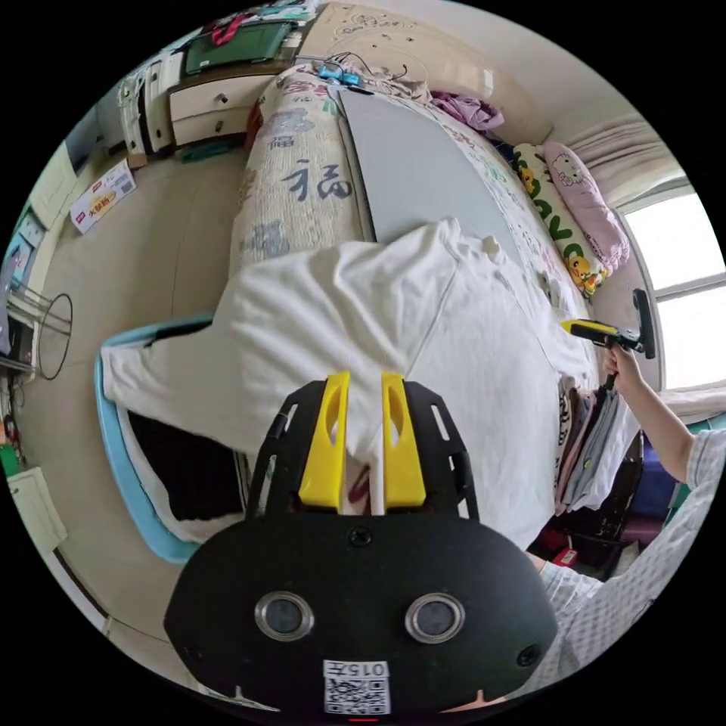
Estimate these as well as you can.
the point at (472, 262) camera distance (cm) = 31.5
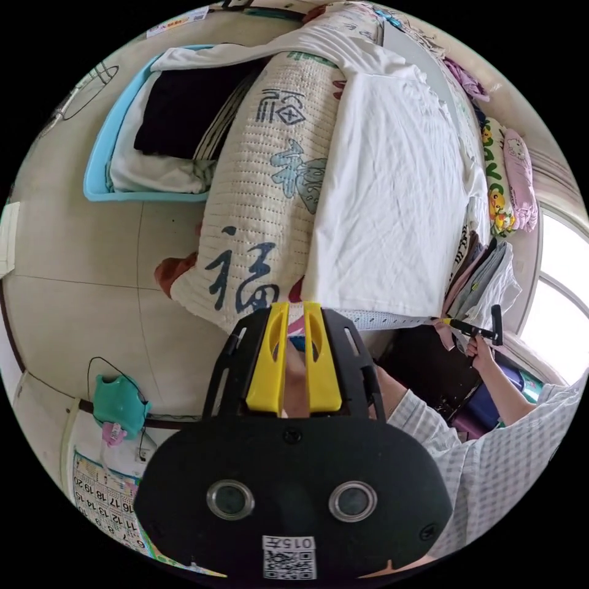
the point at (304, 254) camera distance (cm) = 21.7
